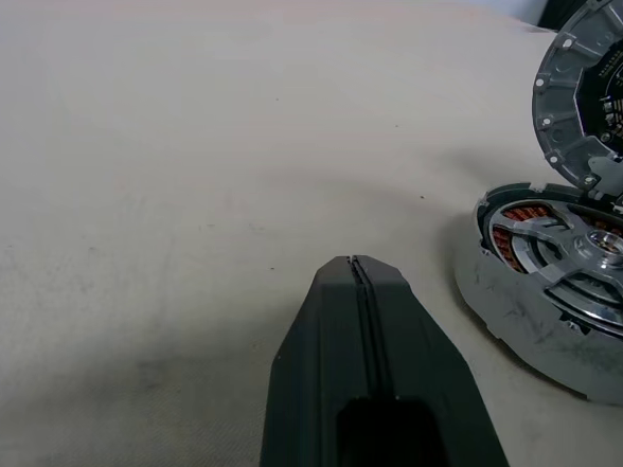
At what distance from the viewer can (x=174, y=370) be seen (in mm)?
117

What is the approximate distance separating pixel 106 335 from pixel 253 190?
0.096m

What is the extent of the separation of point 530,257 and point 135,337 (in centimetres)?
13.2

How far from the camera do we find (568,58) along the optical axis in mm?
153

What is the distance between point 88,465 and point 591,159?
19.3 cm

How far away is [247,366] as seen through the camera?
0.397 feet

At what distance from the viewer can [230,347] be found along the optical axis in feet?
0.412

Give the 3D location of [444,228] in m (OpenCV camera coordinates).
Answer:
(0.061, -0.002, 0.191)

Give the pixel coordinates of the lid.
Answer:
(598,78)

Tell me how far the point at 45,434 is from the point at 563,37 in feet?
0.671

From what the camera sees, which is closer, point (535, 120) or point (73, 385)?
point (73, 385)

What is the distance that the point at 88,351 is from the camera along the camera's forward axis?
0.389ft

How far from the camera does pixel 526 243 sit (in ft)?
0.497

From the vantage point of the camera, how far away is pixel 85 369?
0.114 meters

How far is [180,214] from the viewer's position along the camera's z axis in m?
0.175

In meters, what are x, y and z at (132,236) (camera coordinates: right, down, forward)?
(-0.068, 0.001, 0.159)

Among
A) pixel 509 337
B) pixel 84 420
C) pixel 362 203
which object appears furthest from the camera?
pixel 362 203
